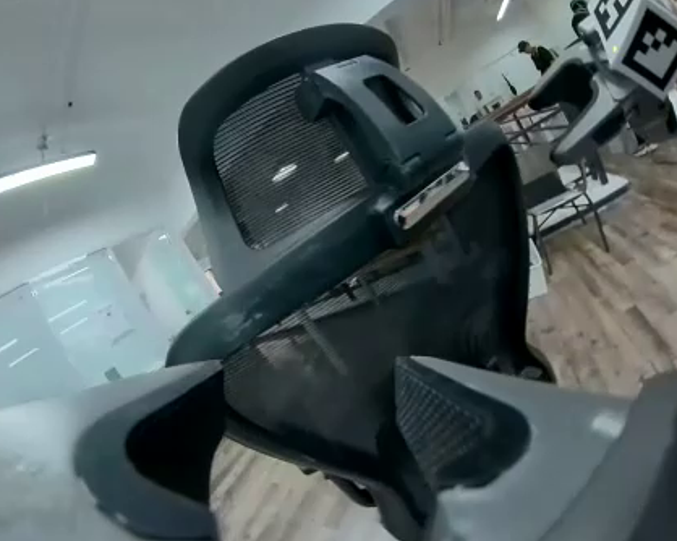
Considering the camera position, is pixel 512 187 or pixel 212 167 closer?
pixel 212 167

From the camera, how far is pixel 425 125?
0.157m

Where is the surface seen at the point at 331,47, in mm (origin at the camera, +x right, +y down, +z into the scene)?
(0, -221, 185)

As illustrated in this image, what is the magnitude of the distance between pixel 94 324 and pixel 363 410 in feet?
10.919

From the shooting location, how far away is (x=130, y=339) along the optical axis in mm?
2297

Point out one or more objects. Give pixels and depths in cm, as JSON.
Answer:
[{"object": "chair", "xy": [350, 240], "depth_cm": 16.9}]

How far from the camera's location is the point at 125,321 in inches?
90.80

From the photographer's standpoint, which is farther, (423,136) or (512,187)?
(512,187)

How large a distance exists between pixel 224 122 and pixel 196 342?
0.647 feet

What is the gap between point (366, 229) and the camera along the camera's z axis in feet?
0.562

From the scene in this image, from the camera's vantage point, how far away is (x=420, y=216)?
171mm

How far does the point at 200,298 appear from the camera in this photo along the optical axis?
345.7 centimetres

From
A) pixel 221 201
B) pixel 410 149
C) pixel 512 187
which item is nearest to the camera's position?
pixel 410 149

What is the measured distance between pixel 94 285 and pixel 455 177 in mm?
3569

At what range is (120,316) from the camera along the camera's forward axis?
227.2 cm

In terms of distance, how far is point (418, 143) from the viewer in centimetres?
15.5

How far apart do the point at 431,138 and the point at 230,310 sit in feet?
0.602

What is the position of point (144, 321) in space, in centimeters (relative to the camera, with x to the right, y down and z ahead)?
(-236.4, 71.8, 249.4)
